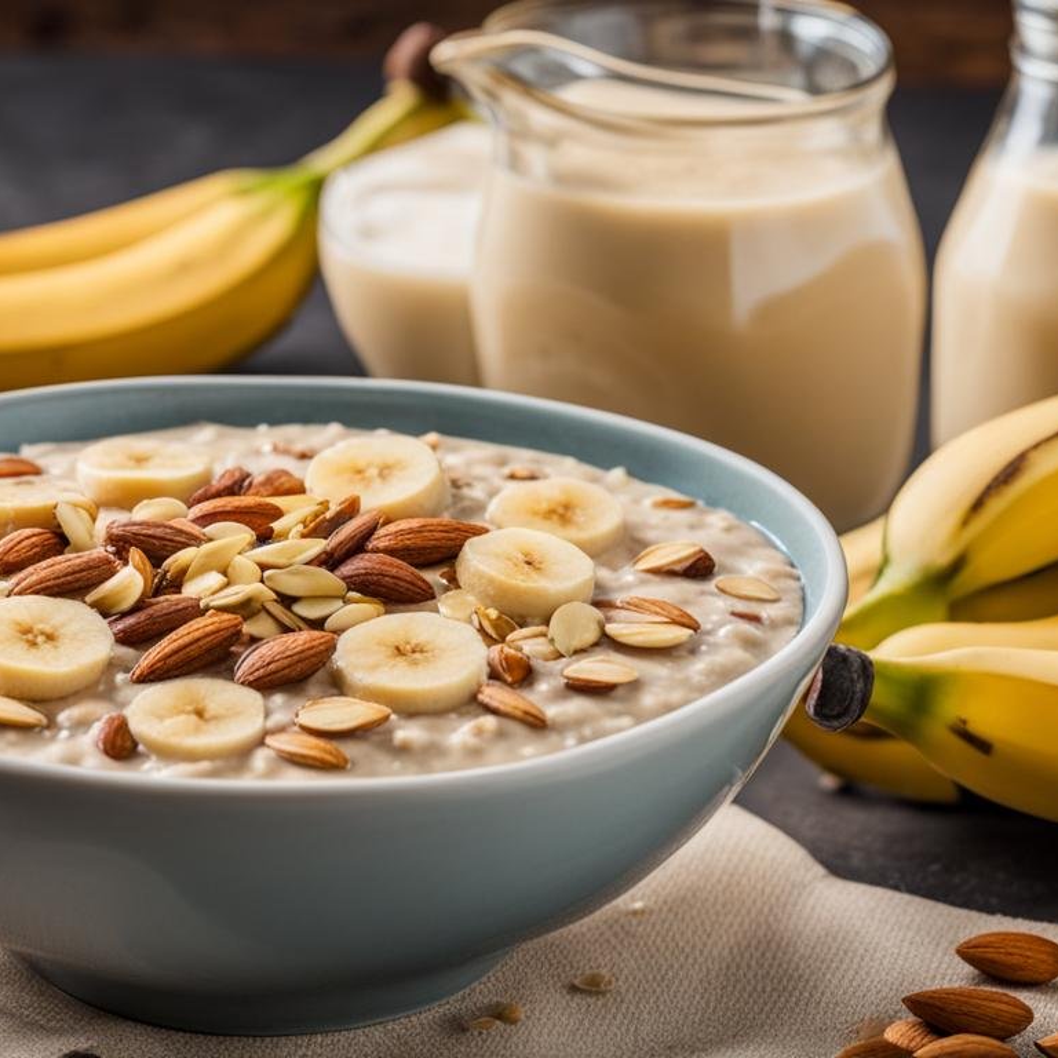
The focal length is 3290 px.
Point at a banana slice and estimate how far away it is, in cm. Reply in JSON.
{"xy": [411, 661], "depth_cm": 51.7}
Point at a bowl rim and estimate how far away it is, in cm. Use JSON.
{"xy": [157, 783], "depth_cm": 47.7}
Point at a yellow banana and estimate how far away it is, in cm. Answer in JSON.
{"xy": [54, 232], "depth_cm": 84.0}
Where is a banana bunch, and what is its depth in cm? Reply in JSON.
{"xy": [128, 272], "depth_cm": 79.3}
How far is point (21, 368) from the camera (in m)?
0.768
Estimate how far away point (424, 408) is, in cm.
61.7
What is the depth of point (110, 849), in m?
0.484
